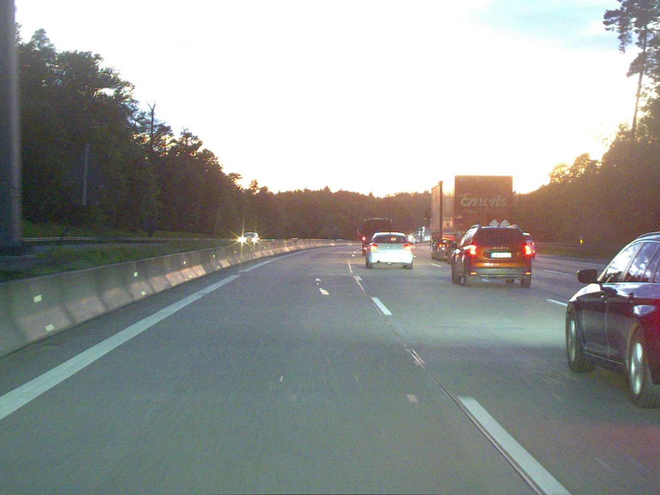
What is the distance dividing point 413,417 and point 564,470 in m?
2.44

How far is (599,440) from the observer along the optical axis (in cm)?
975

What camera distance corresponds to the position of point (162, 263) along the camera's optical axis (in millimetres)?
32200

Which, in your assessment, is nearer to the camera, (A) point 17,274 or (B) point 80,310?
(A) point 17,274

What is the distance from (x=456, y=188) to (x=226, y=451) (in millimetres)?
60758

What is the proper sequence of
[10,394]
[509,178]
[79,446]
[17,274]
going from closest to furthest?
[79,446]
[10,394]
[17,274]
[509,178]

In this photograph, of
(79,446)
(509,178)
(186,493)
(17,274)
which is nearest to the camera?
(186,493)

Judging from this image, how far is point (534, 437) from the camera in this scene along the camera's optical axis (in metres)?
9.84

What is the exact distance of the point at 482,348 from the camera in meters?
16.9

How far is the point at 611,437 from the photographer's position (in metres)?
9.85

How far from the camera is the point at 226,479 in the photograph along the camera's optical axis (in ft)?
26.6

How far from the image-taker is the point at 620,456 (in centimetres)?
908

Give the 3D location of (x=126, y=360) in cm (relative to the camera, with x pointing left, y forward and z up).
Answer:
(217, 1502, -119)

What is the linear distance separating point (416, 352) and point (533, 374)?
2.52 m

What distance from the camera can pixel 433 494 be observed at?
7.71 m

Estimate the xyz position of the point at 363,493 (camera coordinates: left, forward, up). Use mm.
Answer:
(-182, 7738, -1338)

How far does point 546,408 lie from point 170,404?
303cm

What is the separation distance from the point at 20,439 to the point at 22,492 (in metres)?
1.96

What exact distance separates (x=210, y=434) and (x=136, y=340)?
7915mm

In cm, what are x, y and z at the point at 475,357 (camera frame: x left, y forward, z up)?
(-161, 1568, -121)

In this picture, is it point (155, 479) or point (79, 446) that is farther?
point (79, 446)

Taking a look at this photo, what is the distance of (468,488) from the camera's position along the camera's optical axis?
7.87 m

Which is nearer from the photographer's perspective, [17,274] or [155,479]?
[155,479]
